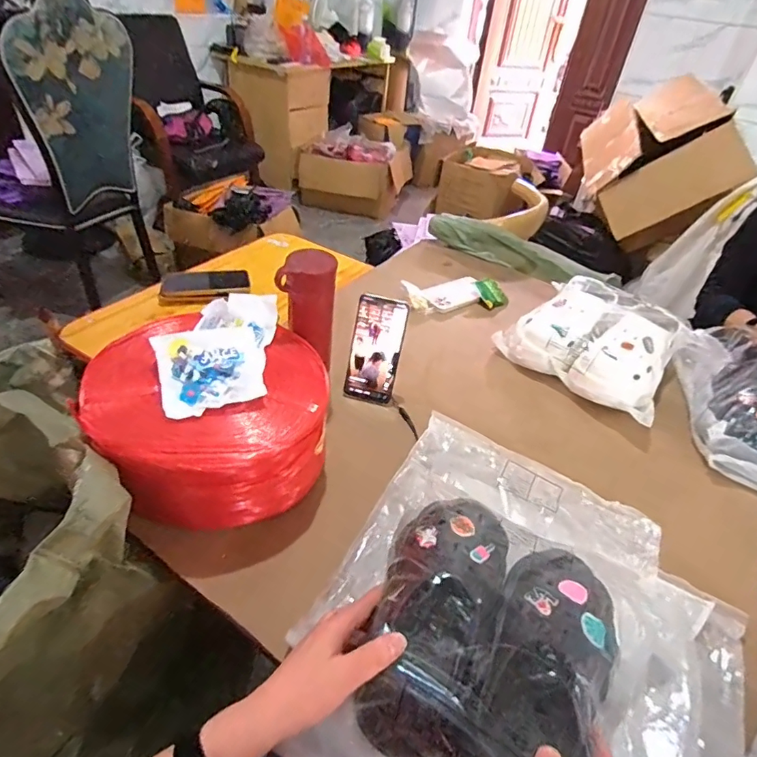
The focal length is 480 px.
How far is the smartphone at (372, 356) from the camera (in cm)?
71.7
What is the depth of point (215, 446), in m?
0.527
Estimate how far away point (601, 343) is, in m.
0.812
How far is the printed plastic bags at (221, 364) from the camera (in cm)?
59.0
